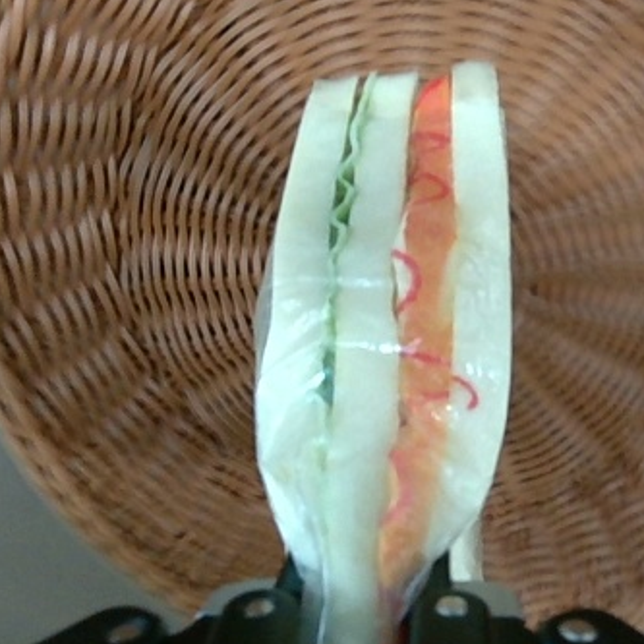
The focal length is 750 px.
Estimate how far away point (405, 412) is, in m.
0.13
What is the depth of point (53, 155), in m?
0.24
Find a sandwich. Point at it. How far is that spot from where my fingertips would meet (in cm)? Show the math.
Where the fingertips would meet: pixel (379, 546), depth ≈ 16.3 cm
Sandwich: pixel (381, 393), depth ≈ 13.3 cm
Ahead = object depth - fingertip depth = 13.3 - 16.3 = -3.0 cm
Right of the fingertips ≈ 0.3 cm
Down from the fingertips ≈ -3.7 cm
Distance = √(ahead² + right² + down²) = √((-3.0)² + 0.3² + (-3.7)²) = 4.8 cm
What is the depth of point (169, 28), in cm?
23.9
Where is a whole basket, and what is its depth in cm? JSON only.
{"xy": [103, 219], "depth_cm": 26.3}
